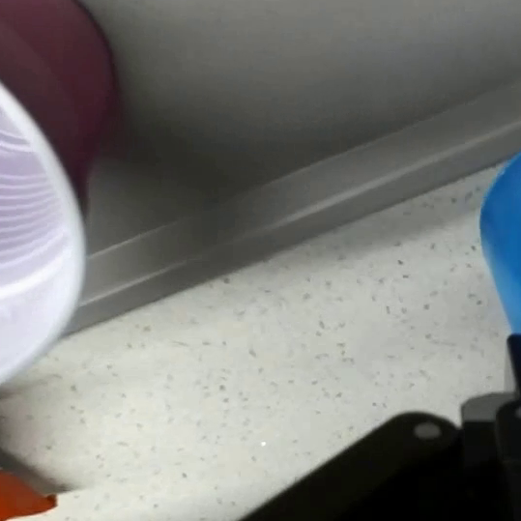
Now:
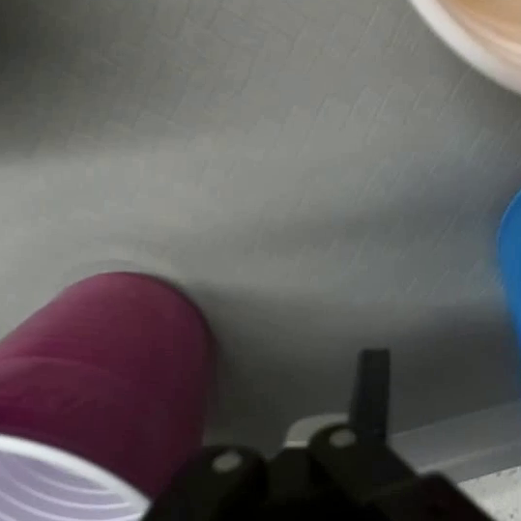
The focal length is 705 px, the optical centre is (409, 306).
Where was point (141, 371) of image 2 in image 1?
out of view
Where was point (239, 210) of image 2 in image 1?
out of view
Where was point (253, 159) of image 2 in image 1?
out of view
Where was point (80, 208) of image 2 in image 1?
out of view
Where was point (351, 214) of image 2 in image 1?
out of view
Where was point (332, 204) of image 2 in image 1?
out of view
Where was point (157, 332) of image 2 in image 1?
out of view
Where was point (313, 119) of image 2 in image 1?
out of view
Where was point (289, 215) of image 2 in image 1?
out of view
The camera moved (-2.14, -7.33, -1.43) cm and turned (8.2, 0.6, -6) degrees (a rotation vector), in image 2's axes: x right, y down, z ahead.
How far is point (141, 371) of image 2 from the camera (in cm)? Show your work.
In image 1: out of view, so can't triangulate
Depth by eye ≈ 18.8 cm
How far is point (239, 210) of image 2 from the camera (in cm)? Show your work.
In image 1: out of view, so can't triangulate
Depth by eye ≈ 24.3 cm
